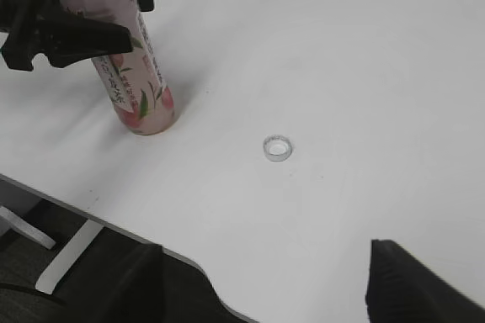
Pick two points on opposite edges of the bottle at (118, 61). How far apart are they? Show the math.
Actual size: about 5.8 cm
Opposite edges: (97, 72), (151, 46)
Apparent size = sqrt((151 - 97)^2 + (72 - 46)^2) = 60 px
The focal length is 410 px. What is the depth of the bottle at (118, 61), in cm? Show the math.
Distance from the camera = focal length * actual size / apparent size = 410 * 5.8 / 60 = 39.6 cm
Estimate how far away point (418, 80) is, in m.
0.490
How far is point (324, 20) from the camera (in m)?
0.571
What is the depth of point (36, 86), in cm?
53.3
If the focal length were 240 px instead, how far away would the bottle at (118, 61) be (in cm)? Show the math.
Distance from the camera = focal length * actual size / apparent size = 240 * 5.8 / 60 = 23.2 cm
